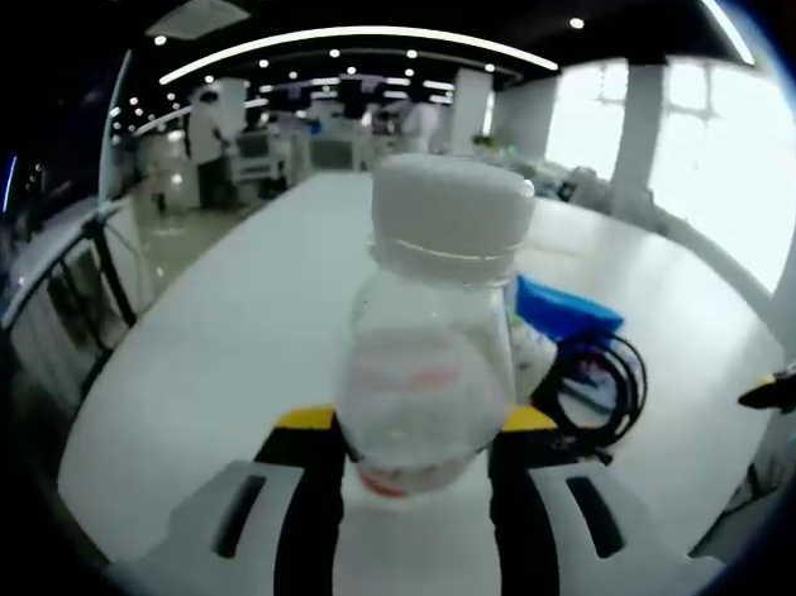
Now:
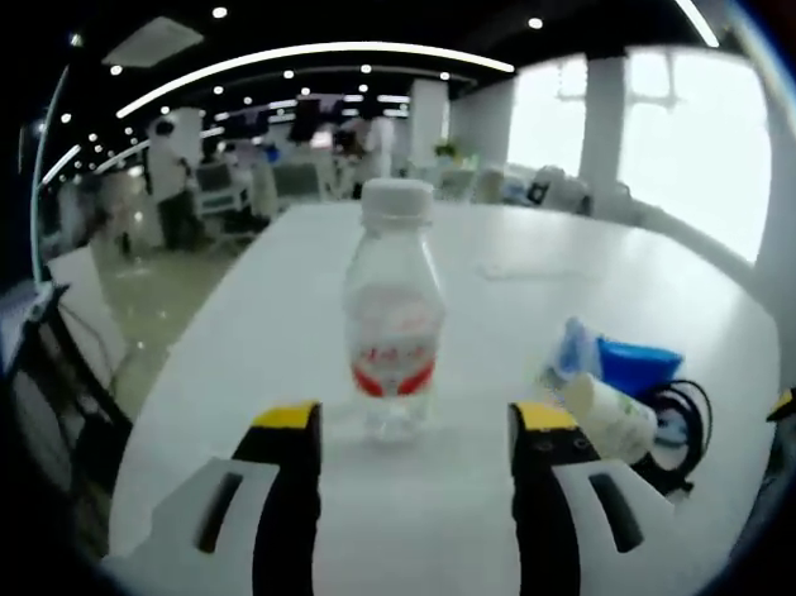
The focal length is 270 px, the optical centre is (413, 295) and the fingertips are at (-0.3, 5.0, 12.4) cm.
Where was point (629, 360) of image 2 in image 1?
[554, 306]
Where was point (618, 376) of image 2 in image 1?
[539, 318]
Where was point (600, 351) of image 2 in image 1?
[518, 287]
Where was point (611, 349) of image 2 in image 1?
[534, 290]
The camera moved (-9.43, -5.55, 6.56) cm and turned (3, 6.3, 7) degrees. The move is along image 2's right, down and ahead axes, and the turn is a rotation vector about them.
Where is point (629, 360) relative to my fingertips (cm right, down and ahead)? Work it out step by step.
In image 1: (554, 306)
Lens distortion: too large to triangulate
Depth by eye ≈ 19.1 cm
Right of the camera ≈ 20.8 cm
Down from the camera ≈ 6.2 cm
From the fingertips = (right, down, depth) - fingertips = (20.8, 6.2, 19.1) - (-0.3, 5.0, 12.4) = (21.1, 1.2, 6.7) cm
Between the fingers? no
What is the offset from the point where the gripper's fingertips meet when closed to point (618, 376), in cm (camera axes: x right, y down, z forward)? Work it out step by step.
In image 1: (539, 318)
Lens distortion: too large to triangulate
Depth by eye ≈ 19.4 cm
Right of the camera ≈ 19.7 cm
Down from the camera ≈ 7.8 cm
From the fingertips = (right, down, depth) - fingertips = (19.7, 7.8, 19.4) - (-0.3, 5.0, 12.4) = (20.0, 2.8, 7.0) cm
Between the fingers? no
